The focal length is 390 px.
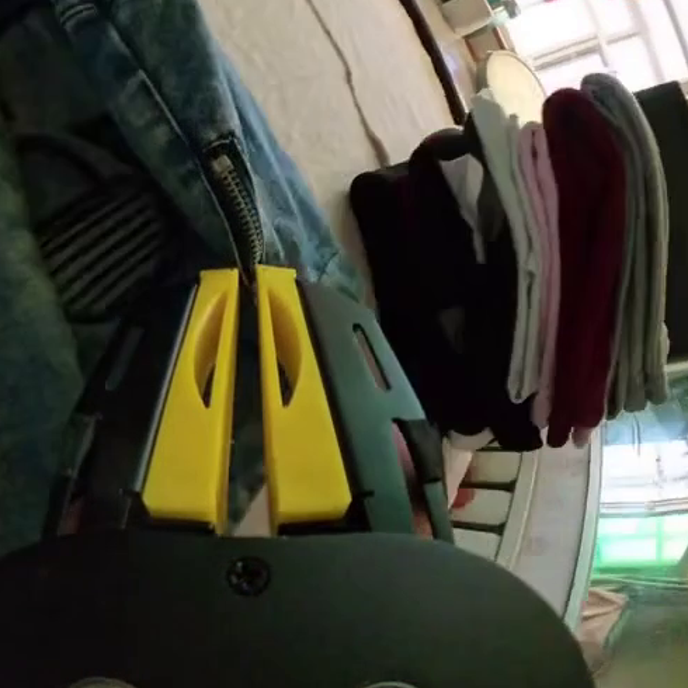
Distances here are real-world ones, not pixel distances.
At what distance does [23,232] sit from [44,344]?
0.156ft

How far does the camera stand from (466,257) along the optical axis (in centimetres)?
37.2

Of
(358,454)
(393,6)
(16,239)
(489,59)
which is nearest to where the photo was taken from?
(358,454)

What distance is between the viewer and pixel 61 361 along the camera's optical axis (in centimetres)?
13.4

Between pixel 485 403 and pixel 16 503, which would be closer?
pixel 16 503

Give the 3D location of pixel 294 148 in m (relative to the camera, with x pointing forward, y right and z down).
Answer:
(0.313, -0.038, -0.170)

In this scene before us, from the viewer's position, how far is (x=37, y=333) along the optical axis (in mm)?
124

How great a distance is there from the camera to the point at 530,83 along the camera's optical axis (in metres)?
1.076

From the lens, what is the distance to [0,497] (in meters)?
0.109

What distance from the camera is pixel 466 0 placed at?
0.910m

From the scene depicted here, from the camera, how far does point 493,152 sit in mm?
317

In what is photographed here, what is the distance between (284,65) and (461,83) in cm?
75.6

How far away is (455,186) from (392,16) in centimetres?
55.0

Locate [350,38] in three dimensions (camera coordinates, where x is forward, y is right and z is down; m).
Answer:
(0.431, 0.032, -0.402)

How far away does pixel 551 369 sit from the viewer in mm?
367

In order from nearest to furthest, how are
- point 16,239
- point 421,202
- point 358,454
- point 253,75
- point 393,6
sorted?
point 358,454 < point 16,239 < point 253,75 < point 421,202 < point 393,6

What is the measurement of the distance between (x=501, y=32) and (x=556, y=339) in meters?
1.363

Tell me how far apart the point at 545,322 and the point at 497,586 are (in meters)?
0.347

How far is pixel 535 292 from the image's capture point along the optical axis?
0.344 m

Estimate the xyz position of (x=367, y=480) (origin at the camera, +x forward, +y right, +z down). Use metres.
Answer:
(0.071, 0.005, 0.025)

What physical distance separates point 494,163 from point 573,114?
0.283 ft

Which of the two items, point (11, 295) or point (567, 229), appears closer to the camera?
point (11, 295)

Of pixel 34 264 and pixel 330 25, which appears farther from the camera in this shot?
pixel 330 25
